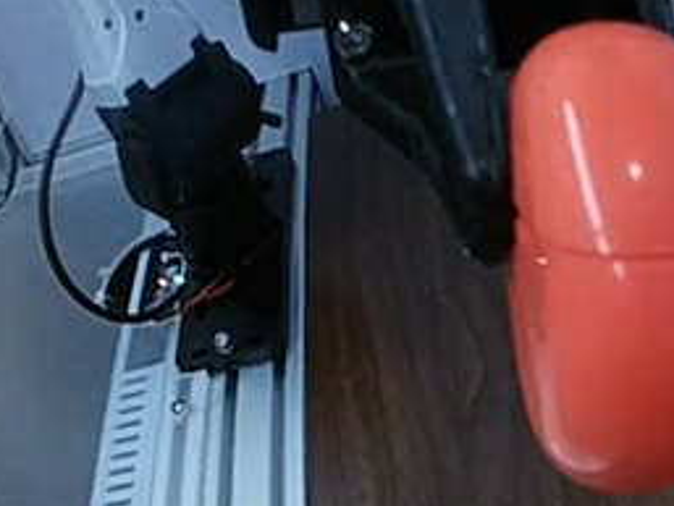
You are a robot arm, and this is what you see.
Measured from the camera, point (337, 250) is 566 millimetres away.
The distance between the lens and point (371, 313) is 516 millimetres.
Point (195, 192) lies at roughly 515 millimetres from the camera.
